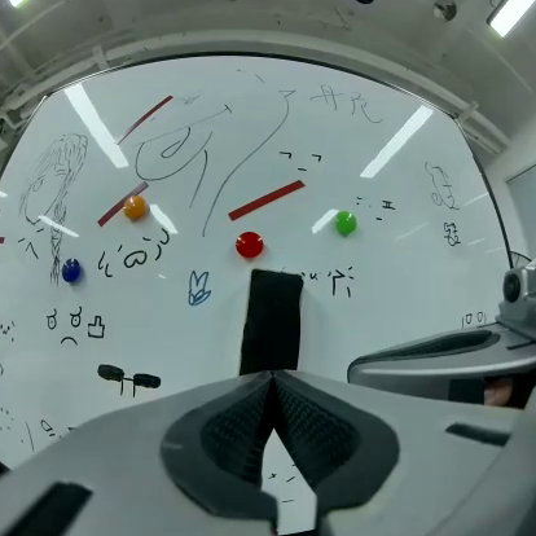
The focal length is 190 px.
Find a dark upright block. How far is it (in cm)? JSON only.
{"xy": [269, 321], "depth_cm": 20.1}
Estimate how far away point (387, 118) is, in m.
0.30
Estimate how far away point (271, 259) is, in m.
0.22
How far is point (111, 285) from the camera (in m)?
0.19
